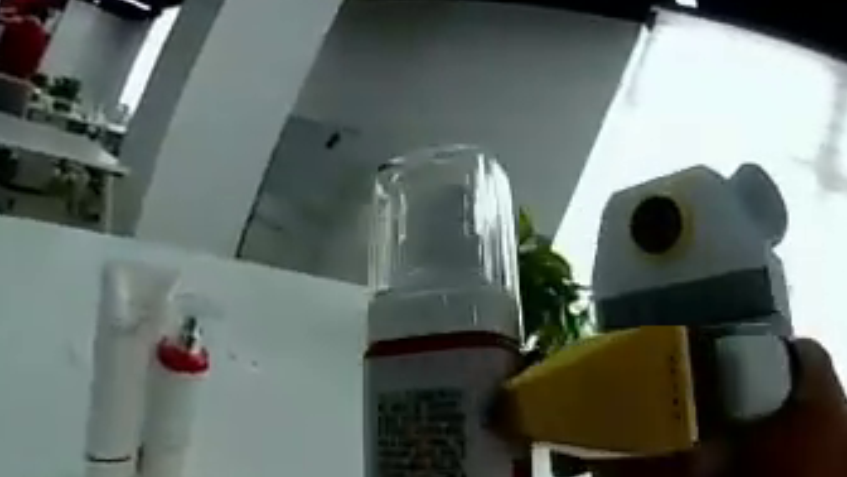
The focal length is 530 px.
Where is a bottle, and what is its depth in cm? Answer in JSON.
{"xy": [449, 463], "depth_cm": 9.1}
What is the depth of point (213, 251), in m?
2.846
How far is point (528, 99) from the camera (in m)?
2.759
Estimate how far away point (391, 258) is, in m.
0.105
